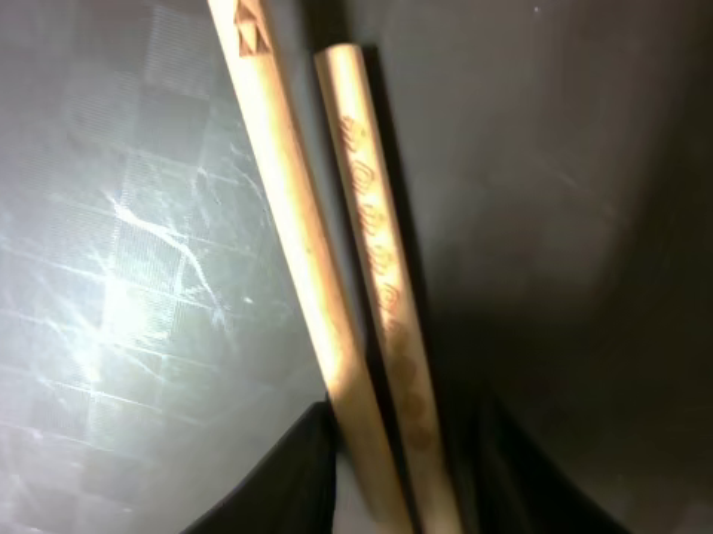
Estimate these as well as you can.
Need depth of the point at column 541, row 61 from the camera. In cm, please.
7.9
Estimate the camera's range to the point at column 262, row 214. In cm, please.
9.0
Depth of the point at column 639, row 349 from the viewer (cm)?
9.0
Is the point at column 443, row 146 less than 3.5 cm from the camera? True or false?
False
